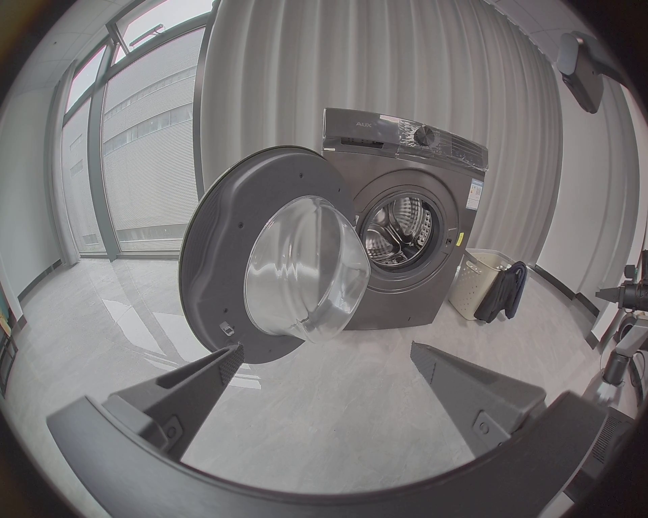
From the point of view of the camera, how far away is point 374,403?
1.618 feet

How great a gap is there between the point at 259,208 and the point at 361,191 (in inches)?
14.61

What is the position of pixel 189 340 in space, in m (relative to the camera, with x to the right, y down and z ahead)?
(-0.626, 0.386, 0.653)

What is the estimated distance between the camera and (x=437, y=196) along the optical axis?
51.7cm

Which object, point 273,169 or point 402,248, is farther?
point 402,248

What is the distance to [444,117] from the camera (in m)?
0.777

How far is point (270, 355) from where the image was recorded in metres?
0.340

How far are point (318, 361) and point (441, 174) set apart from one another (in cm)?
82.1

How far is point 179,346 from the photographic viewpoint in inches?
24.12

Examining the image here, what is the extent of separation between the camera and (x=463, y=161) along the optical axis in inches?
17.31

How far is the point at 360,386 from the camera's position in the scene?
55.5 centimetres

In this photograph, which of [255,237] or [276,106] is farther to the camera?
[276,106]

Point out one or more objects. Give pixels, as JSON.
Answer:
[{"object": "window", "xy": [135, 148]}]

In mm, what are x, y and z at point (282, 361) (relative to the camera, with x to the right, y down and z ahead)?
(-164, 415, 640)

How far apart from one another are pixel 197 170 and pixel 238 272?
117.4cm

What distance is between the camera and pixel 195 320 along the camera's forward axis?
0.208 metres

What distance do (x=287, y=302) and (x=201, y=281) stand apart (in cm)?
12.3

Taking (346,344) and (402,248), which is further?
(402,248)
